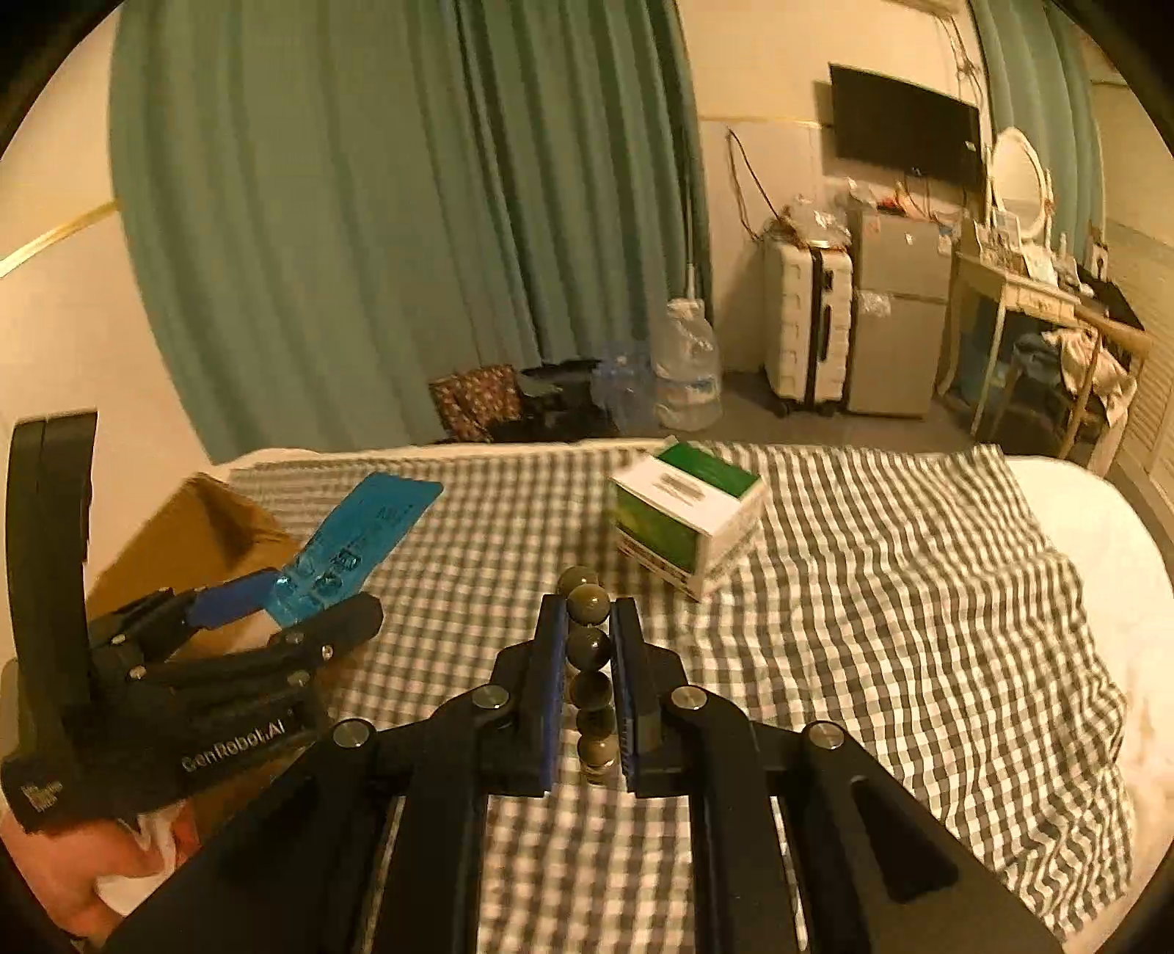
From the viewpoint of this photo, the green-and-white cardboard carton is 29.0 cm away.
The green-and-white cardboard carton is approximately 10.0 cm in width.
